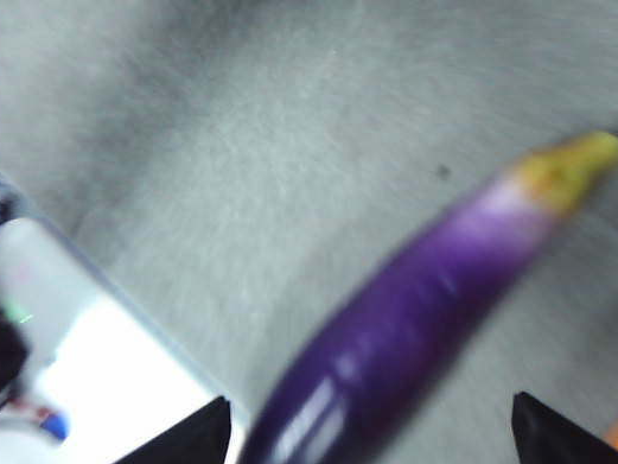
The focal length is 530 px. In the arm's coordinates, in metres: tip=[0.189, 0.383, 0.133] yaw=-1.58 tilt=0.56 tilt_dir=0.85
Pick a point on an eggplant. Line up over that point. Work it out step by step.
Eggplant: pixel (409, 326)
Going straight down, the gripper lands at: (481, 354)
Gap right in the image: about -0.022 m
Gap up in the image: about 0.012 m
Image right, in the arm's axes = (cos(yaw), sin(yaw)) = (cos(-1.58), sin(-1.58)) = (-0.009, -1.000)
Image up, in the arm's axes = (-sin(yaw), cos(yaw)) = (1.000, -0.009)
Move = gap right * image right + gap up * image up = -0.022 * (-0.009, -1.000) + 0.012 * (1.000, -0.009) = (0.012, 0.022) m
Target = tip + move = (0.189, 0.383) + (0.012, 0.022) = (0.201, 0.405) m
Distance to move = sqrt(0.012^2 + 0.022^2) = 0.025 m
Lined up before the move (within 0.02 m)? 0.025 >= 0.02, so no
